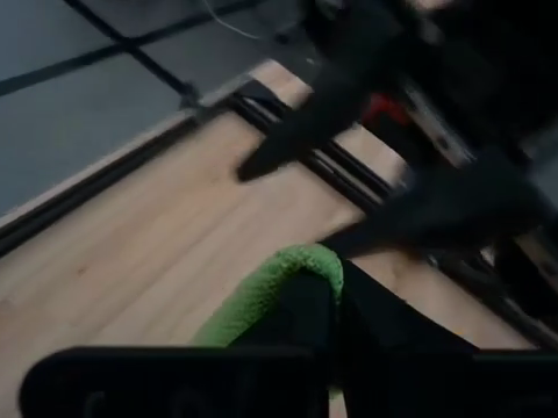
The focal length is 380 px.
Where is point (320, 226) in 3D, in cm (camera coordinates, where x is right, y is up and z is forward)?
(6.3, -2.7, 56.6)

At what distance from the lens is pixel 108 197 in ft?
1.578

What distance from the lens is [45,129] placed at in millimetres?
1464

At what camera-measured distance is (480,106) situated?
0.462 ft

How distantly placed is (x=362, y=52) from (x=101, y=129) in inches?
63.43

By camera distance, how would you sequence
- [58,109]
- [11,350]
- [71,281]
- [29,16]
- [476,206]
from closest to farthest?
[476,206] → [11,350] → [71,281] → [58,109] → [29,16]

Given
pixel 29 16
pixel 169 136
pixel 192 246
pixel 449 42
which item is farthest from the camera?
pixel 29 16

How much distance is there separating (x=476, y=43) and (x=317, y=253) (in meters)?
0.106

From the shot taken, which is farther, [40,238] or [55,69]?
[55,69]

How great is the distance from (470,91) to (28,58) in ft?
6.386

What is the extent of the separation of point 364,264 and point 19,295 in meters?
0.422

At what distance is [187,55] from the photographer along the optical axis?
1975mm

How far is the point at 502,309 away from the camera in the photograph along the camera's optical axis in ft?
1.884

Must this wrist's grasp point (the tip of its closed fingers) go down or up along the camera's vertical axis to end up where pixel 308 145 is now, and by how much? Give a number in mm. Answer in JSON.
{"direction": "up", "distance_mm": 45}

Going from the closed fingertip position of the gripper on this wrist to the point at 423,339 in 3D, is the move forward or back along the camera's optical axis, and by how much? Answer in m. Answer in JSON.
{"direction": "back", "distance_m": 0.049}

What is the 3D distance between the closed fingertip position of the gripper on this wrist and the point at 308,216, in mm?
463

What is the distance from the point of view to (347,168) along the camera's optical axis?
63.7cm

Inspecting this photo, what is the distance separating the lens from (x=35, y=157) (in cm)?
138.7

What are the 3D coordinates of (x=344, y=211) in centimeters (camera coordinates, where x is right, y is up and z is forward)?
(10.6, -0.5, 59.8)

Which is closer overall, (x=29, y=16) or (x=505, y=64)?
(x=505, y=64)

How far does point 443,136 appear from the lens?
0.493 ft

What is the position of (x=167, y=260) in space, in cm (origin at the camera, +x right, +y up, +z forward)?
(-13.3, -6.3, 46.1)

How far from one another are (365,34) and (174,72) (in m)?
1.910

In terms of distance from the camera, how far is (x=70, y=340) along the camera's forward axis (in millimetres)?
383

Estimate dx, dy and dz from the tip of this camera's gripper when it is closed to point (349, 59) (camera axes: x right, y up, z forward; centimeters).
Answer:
(1.1, 7.7, 3.5)

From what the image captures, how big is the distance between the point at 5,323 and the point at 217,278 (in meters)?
0.213

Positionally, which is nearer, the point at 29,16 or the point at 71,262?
the point at 71,262
